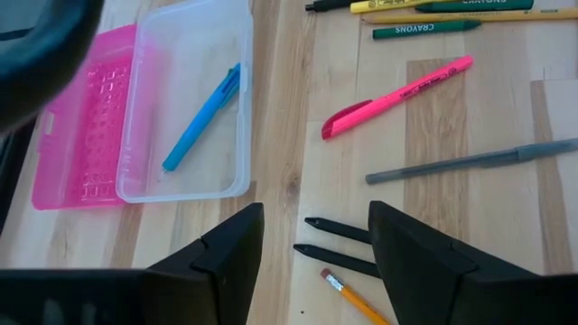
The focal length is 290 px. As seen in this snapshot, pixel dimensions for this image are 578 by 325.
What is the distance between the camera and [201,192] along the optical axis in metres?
0.289

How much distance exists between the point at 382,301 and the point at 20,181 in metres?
0.473

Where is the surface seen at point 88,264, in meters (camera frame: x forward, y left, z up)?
(0.321, 0.224, -0.110)

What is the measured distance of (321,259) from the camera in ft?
0.784

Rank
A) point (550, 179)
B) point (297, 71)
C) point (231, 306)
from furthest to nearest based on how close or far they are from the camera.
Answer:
point (297, 71) → point (550, 179) → point (231, 306)

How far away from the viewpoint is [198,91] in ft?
1.065

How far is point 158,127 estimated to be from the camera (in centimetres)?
32.6

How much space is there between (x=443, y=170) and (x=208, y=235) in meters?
0.207

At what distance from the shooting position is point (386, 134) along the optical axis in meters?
0.251

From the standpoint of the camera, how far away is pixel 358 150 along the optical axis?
25.6cm

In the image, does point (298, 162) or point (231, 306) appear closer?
point (231, 306)

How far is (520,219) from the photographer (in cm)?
20.7

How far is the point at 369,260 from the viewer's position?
0.232 metres

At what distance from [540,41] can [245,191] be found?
0.274m

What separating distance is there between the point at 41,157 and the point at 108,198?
0.105 meters

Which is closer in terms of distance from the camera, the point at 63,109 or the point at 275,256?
the point at 275,256

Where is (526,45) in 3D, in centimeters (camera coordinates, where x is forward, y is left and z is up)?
(23.2, -18.9, 9.6)
